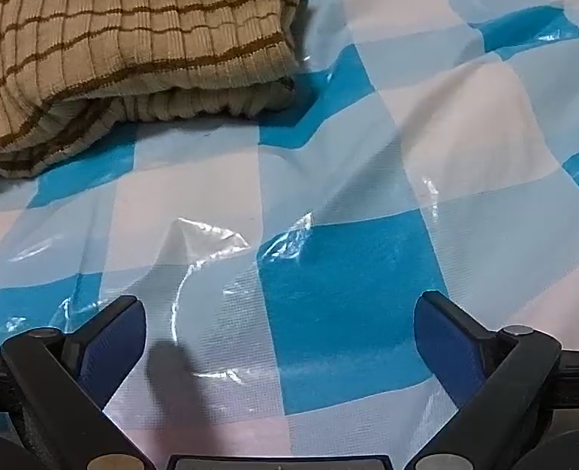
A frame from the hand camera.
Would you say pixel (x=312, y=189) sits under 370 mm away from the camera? Yes.
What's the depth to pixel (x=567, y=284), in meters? 0.140 m.
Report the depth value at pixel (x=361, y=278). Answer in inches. 6.7 in.
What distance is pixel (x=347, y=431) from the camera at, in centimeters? 14.8 cm.
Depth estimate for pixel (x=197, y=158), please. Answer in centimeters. 22.0 cm.
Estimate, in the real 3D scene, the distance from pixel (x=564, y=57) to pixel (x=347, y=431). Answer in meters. 0.169 m.
